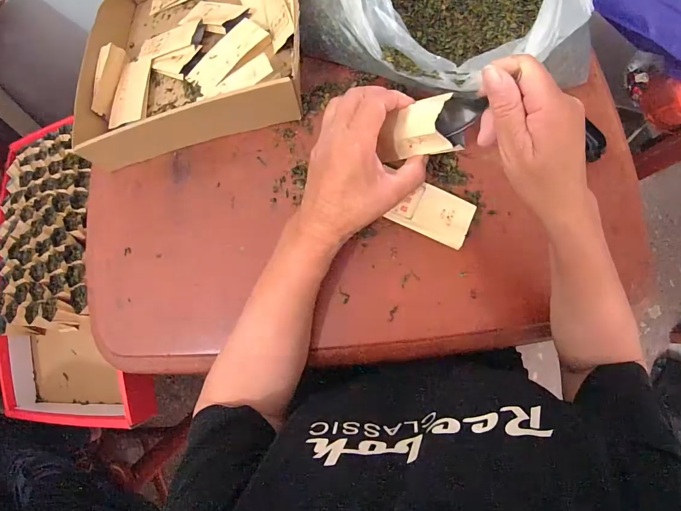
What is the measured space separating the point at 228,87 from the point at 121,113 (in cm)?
15.1

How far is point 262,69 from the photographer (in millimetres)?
389

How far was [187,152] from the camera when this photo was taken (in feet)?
1.342

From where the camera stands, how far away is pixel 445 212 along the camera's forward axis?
1.248 feet

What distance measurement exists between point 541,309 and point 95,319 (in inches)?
21.53

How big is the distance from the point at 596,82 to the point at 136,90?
0.656m

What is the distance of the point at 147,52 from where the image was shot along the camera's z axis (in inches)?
16.59

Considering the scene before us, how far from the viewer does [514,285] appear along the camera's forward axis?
0.379 meters

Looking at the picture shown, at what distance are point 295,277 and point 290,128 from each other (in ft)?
0.605

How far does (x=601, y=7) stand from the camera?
41.8 centimetres

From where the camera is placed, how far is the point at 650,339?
44.85 inches

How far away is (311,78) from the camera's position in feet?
1.372

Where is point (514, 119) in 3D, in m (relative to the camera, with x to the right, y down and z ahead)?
(0.111, -0.091, 0.214)

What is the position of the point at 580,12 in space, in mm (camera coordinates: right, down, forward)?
(254, -278, 286)

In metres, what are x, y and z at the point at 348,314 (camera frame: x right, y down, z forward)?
(0.008, 0.060, 0.383)

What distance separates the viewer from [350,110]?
29.7 centimetres
